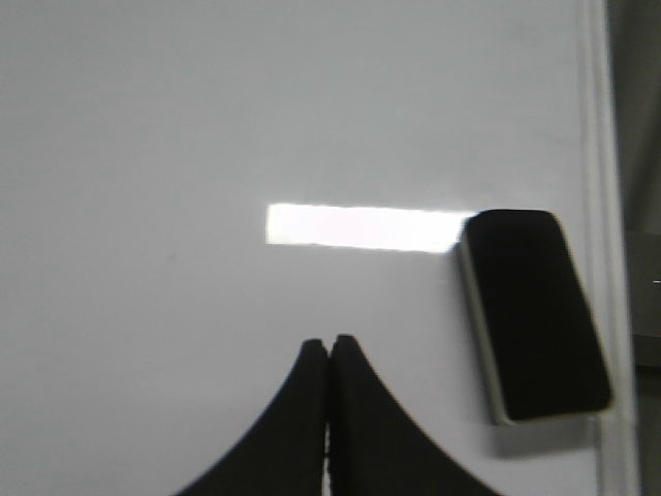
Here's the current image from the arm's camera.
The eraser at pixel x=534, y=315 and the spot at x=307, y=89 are 8.4 inches apart.
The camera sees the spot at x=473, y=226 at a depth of 11.1 inches.
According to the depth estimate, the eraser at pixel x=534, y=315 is 10.3 inches from the camera.
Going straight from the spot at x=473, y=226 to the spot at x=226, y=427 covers 6.6 inches.
